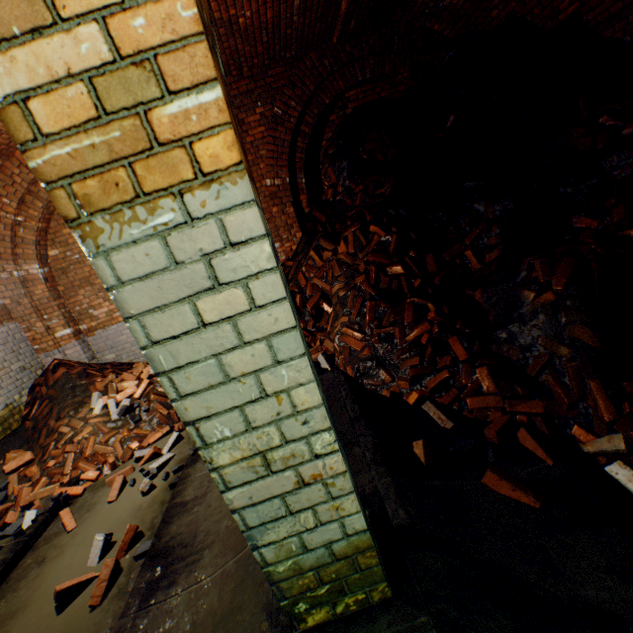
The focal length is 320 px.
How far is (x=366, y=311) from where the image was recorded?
157 inches

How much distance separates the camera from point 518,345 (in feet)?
9.28

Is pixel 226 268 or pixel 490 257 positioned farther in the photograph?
pixel 490 257

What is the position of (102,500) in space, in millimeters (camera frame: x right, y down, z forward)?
(-2531, 2180, 3740)

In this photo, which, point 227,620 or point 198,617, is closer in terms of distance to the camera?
point 227,620

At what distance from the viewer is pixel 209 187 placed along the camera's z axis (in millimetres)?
820

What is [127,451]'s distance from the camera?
14.5 feet

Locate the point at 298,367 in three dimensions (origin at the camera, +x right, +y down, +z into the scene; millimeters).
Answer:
(-57, 158, 984)

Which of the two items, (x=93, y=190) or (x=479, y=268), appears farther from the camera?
(x=479, y=268)

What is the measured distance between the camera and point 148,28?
0.71 metres

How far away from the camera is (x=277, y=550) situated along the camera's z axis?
1158mm

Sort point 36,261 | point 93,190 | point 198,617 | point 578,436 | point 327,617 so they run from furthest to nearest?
point 36,261, point 578,436, point 198,617, point 327,617, point 93,190

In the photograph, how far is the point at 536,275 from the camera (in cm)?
274

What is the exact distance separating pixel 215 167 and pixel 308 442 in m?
0.87

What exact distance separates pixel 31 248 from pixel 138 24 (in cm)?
673

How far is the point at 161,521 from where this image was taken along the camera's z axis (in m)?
2.93

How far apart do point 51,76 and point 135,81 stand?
0.18 metres

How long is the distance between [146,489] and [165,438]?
1.16m

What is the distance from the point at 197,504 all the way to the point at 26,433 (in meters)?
4.16

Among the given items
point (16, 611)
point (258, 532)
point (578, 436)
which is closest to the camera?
point (258, 532)

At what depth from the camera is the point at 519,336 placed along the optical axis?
111 inches

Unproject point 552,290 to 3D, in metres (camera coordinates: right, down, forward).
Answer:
(1.92, -0.21, 2.58)

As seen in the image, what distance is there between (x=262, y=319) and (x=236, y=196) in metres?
0.34
